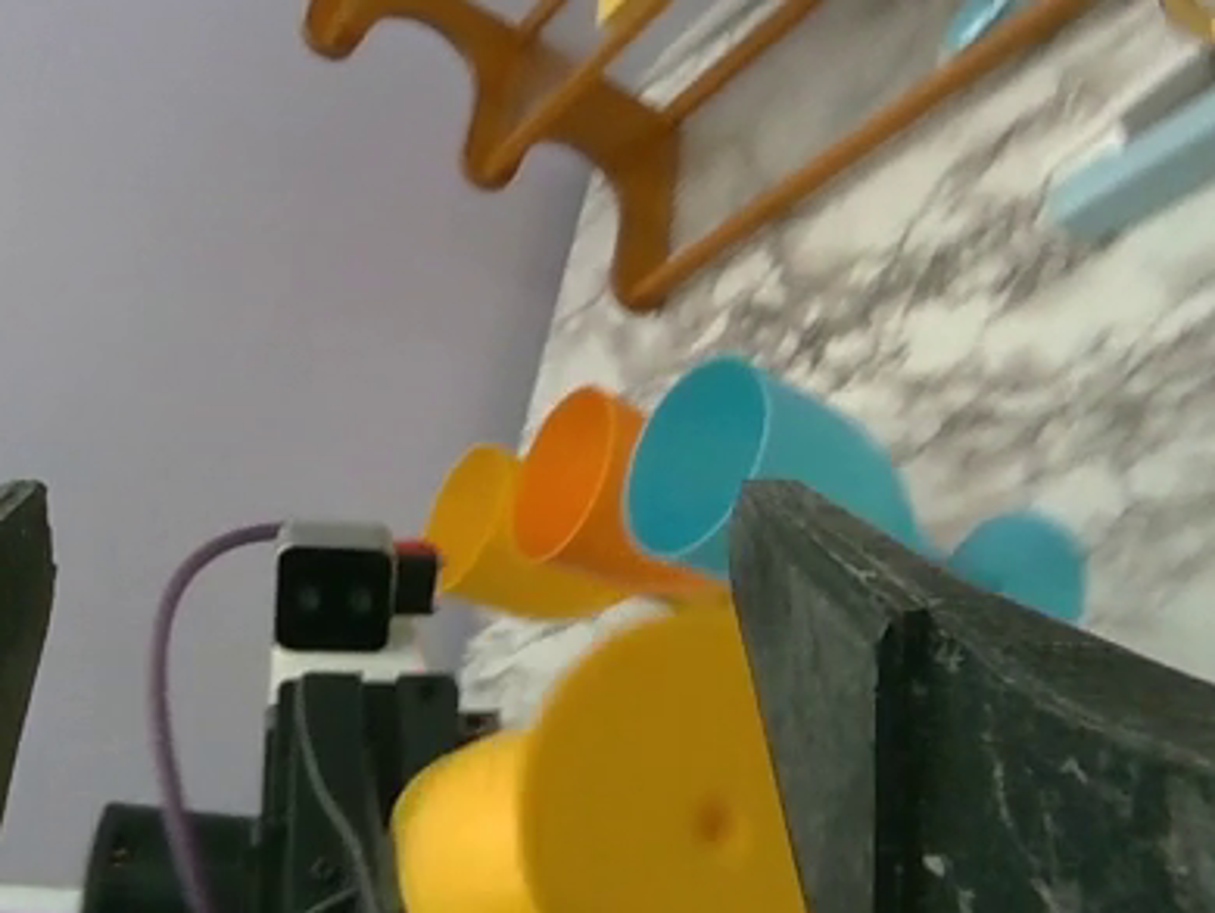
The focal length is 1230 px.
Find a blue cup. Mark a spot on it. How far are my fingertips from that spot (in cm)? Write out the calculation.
Where the fingertips would meet: at (392, 499), depth ≈ 14.9 cm
Blue cup: at (730, 428), depth ≈ 48.5 cm
Ahead = object depth - fingertip depth = 48.5 - 14.9 = 33.6 cm
Right of the fingertips ≈ 11.8 cm
Down from the fingertips ≈ 1.3 cm
Total distance = sqrt(ahead^2 + right^2 + down^2) = sqrt(33.6^2 + 11.8^2 + 1.3^2) = 35.6 cm
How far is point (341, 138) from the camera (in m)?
1.048
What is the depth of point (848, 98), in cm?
76.9
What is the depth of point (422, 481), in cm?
100.4
